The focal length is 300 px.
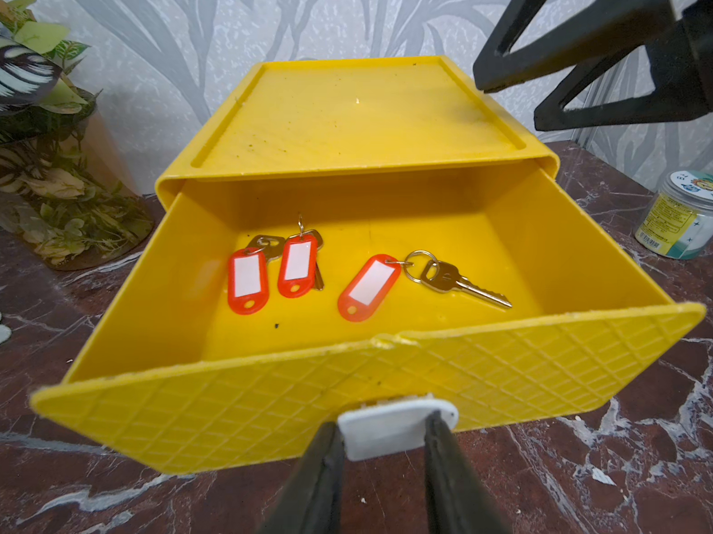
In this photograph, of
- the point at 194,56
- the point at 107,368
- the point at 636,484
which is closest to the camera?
the point at 107,368

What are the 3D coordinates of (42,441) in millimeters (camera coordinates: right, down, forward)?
(-279, 146, 298)

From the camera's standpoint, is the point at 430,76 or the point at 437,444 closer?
the point at 437,444

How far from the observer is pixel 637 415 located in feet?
0.85

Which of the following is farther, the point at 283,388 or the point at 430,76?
the point at 430,76

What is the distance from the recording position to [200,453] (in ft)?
0.37

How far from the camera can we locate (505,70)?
0.14 m

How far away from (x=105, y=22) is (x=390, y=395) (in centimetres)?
64.6

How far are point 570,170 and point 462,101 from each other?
20.27 inches

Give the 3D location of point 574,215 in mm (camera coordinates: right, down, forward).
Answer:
(95, -21, 124)

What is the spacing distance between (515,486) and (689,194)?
1.311 ft

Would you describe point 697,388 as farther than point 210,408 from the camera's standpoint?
Yes

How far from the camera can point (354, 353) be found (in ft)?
0.26

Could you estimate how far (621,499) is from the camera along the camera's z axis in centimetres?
22.1

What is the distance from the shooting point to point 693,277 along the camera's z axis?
36.4 cm

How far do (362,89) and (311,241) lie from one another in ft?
0.40

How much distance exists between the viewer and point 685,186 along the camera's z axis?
0.35m

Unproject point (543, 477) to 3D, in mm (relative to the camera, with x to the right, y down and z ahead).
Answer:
(153, 162, 237)

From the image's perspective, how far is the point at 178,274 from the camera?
14.2 cm

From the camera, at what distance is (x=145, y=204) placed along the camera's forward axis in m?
0.57

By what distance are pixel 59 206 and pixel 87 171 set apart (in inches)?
2.03

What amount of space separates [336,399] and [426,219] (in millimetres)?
143

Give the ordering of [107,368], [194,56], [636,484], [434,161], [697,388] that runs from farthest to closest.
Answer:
1. [194,56]
2. [697,388]
3. [636,484]
4. [434,161]
5. [107,368]
